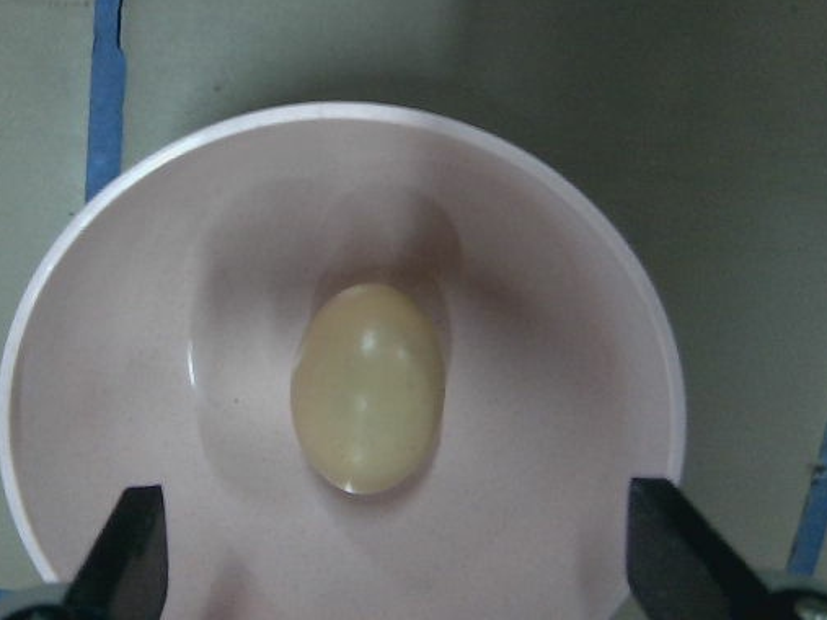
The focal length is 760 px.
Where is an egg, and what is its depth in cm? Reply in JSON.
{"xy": [369, 371], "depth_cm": 19.5}
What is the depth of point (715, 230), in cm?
22.6
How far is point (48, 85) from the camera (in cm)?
21.6
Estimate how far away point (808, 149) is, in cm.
22.0
